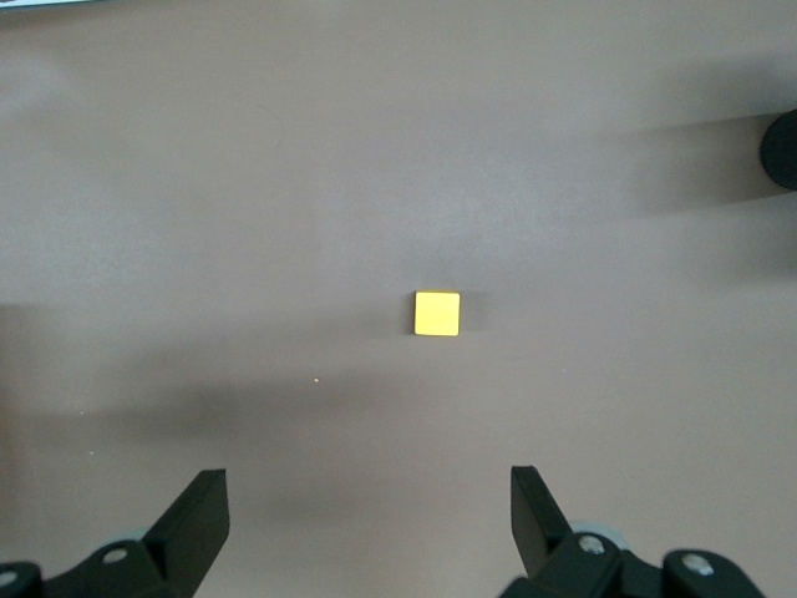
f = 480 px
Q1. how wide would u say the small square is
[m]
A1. I'd put it at 0.050 m.

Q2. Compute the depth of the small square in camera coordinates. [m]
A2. Depth: 0.550 m.

